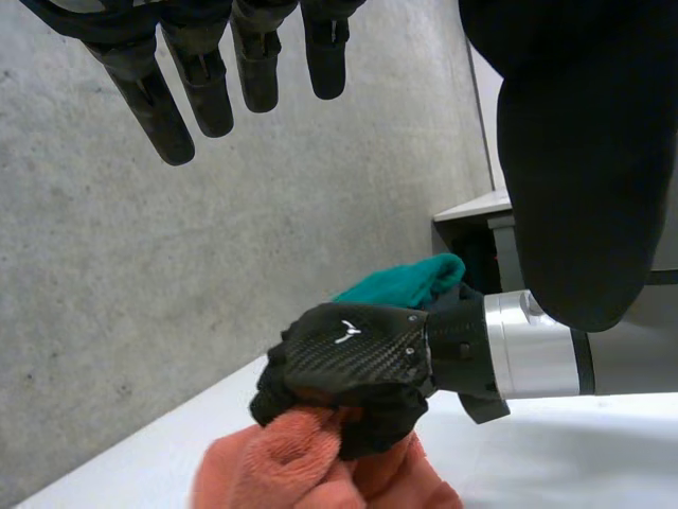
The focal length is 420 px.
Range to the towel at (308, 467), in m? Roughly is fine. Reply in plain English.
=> The z-distance from the camera to the towel at (308, 467) is 0.2m.
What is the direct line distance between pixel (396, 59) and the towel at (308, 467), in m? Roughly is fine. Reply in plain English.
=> Pixel (396, 59) and the towel at (308, 467) are 1.7m apart.
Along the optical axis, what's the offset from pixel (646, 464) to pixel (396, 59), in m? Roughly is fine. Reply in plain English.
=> From the camera, pixel (396, 59) is more distant than pixel (646, 464) by 1.3m.
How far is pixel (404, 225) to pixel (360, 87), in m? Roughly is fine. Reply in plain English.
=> The direct distance between pixel (404, 225) and pixel (360, 87) works out to 0.5m.
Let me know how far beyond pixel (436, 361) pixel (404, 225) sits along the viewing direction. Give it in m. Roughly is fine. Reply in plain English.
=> How much farther pixel (404, 225) is than pixel (436, 361) from the camera: 1.3m.
